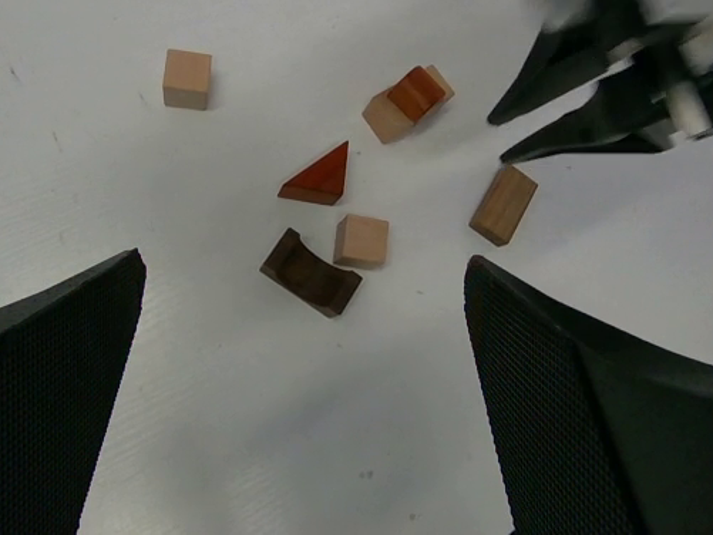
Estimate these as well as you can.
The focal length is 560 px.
Question: Laying a cloth over one half of the frame, left or right, which half leaves the brown bar covered?
Answer: Right.

Question: To bring the dark brown arched block near x=310, y=273 horizontally closer to the brown bar, is moving it rightward in the image the wrong way?
Answer: No.

